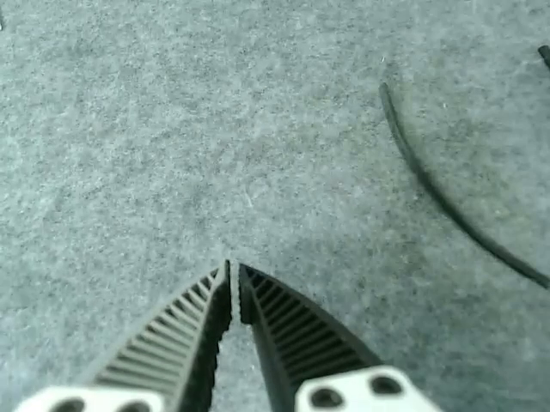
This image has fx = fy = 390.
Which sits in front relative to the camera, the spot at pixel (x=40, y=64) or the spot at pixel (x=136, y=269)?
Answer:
the spot at pixel (x=136, y=269)
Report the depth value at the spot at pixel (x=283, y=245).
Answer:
0.175 meters
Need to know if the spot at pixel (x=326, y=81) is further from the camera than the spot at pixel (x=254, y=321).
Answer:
yes
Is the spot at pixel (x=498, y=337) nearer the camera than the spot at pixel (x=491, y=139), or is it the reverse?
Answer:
the spot at pixel (x=498, y=337)
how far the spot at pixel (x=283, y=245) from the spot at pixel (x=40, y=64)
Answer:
0.190 meters
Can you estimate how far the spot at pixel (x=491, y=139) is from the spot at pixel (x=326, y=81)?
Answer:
0.084 meters
